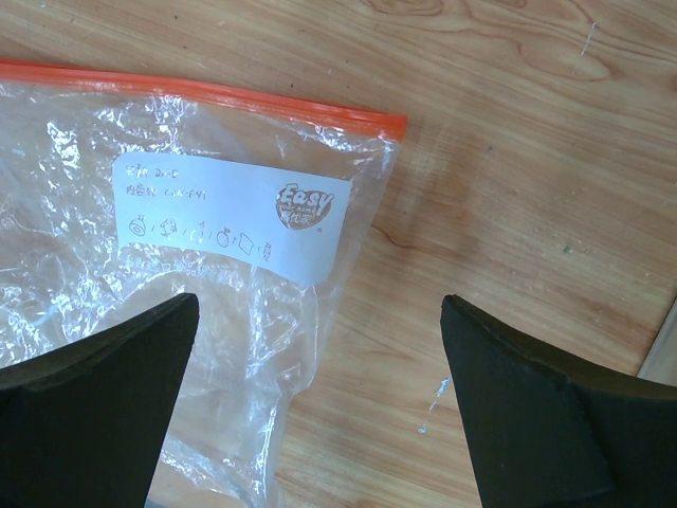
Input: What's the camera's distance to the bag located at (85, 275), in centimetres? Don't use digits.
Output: twenty-six centimetres
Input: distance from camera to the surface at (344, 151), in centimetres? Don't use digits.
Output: twenty-one centimetres
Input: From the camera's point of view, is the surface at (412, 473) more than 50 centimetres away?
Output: no
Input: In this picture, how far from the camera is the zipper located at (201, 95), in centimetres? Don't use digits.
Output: twenty-one centimetres
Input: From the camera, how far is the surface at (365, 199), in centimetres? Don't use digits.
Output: twenty-two centimetres
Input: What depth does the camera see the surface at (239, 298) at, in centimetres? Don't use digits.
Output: twenty-four centimetres
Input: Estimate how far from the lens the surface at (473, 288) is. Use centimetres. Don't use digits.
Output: twenty-three centimetres
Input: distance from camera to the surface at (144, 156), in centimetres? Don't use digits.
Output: twenty-three centimetres
